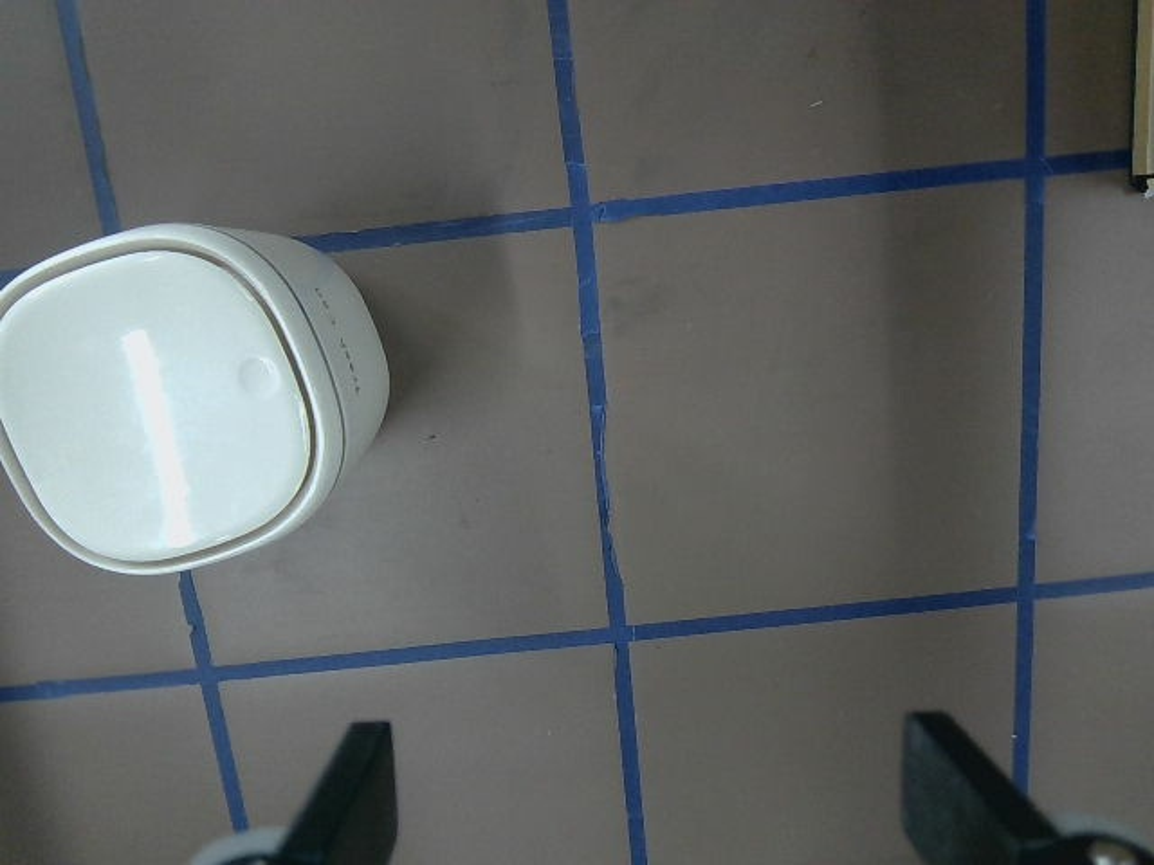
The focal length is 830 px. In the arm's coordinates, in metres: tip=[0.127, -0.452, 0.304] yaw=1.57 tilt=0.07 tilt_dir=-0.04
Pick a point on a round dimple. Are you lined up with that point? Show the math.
Round dimple: at (264, 373)
Where the gripper would land: (605, 445)
Offset right in the image ≈ -0.131 m
Offset up in the image ≈ 0.056 m
Image right, in the arm's axes = (cos(yaw), sin(yaw)) = (cos(1.57), sin(1.57)) = (0.001, 1.000)
Image up, in the arm's axes = (-sin(yaw), cos(yaw)) = (-1.000, 0.001)
Move = offset right × image right + offset up × image up = -0.131 × (0.001, 1.000) + 0.056 × (-1.000, 0.001) = (-0.056, -0.131) m
Target = tip + move = (0.127, -0.452) + (-0.056, -0.131) = (0.071, -0.583) m
Length of the move = √((-0.056)² + (-0.131)²) = 0.142 m
Lined up (within 0.02 m)? 0.142 ≥ 0.02, so no
